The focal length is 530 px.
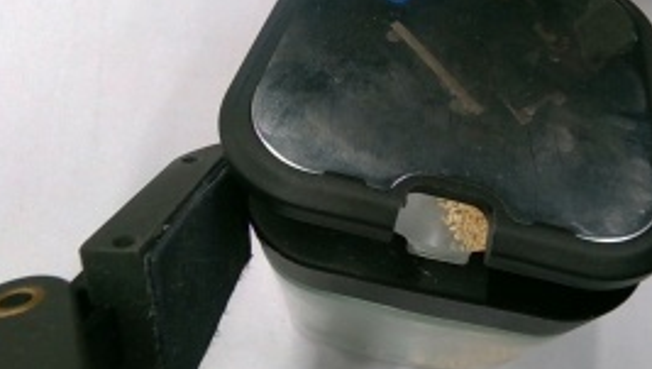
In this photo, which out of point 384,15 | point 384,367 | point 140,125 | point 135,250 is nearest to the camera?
point 135,250

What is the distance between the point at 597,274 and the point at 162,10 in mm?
201

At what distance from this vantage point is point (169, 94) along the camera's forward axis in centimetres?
20.4

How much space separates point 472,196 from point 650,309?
0.13 metres

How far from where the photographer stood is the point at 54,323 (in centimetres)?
6.6

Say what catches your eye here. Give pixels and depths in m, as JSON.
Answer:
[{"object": "black lid", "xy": [452, 98], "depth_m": 0.081}]

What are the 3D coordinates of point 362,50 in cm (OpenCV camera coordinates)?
(0.6, -2.2, 8.7)

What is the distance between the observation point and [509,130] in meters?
0.08

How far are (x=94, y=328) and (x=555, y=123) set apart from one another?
7.0cm

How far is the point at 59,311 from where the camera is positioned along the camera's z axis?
6.8 centimetres

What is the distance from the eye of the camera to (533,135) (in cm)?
7.8

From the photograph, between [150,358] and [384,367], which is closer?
[150,358]

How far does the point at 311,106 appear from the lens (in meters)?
0.08

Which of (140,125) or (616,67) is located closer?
(616,67)

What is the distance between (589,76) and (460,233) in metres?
0.04

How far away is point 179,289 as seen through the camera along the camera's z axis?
0.08 meters

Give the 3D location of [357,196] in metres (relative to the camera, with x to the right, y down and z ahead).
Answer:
(0.005, 0.002, 0.076)

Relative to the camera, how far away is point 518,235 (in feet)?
0.23
